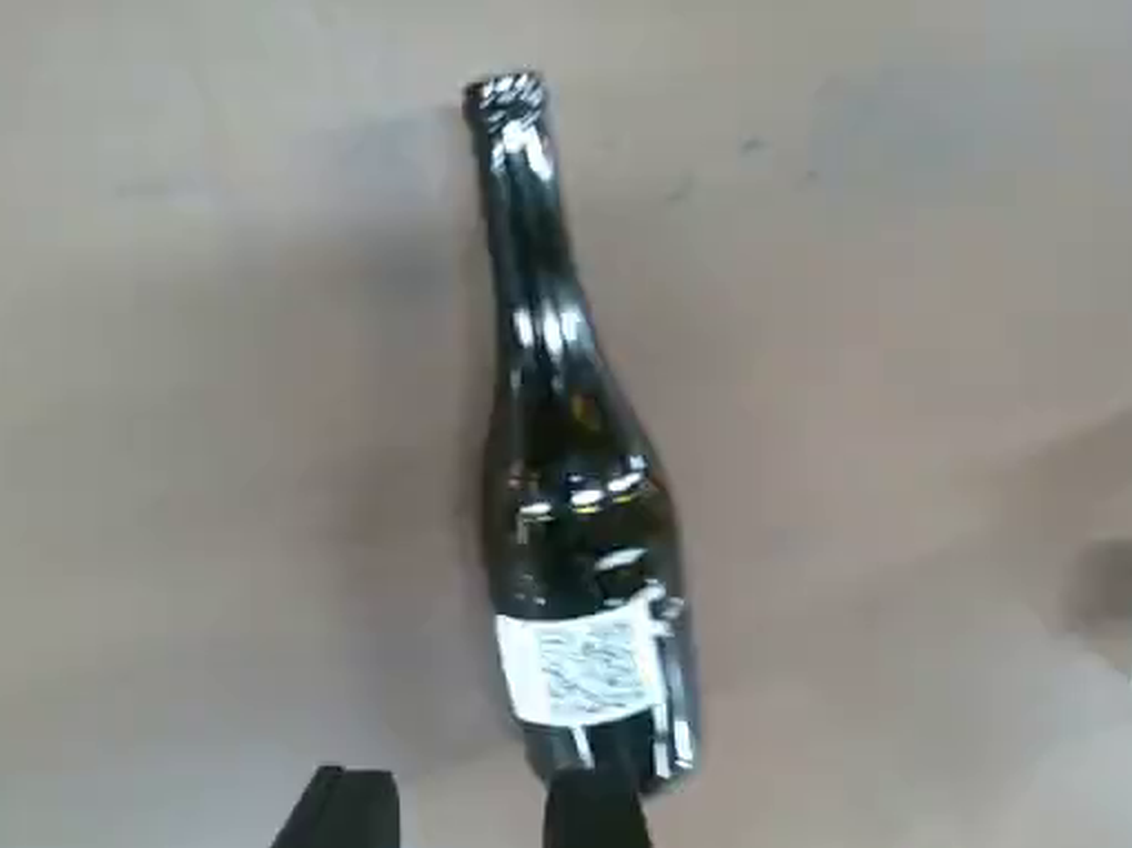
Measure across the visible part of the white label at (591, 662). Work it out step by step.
Actual span ≈ 6.5 cm
Edges: (507, 678), (657, 651)
Span in pixels = √((657 − 507)² + (678 − 651)²) = 152 px
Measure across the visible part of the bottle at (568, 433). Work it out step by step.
Actual span ≈ 6.5 cm
Edges: (486, 445), (640, 424)
Span in pixels = √((640 − 486)² + (445 − 424)²) = 155 px
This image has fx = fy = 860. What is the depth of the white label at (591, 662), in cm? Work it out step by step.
Distance from the camera = focal length × actual span / span in pixels = 860 × 6.5 / 152 = 36.8 cm
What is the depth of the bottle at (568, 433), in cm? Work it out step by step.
Distance from the camera = focal length × actual span / span in pixels = 860 × 6.5 / 155 = 36.1 cm
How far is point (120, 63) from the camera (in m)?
0.30
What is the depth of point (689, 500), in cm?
41.9
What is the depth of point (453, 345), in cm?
36.6
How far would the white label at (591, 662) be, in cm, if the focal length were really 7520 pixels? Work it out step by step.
Distance from the camera = focal length × actual span / span in pixels = 7520 × 6.5 / 152 = 321.6 cm
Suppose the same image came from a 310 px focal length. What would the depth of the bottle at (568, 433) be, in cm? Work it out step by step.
Distance from the camera = focal length × actual span / span in pixels = 310 × 6.5 / 155 = 13.0 cm
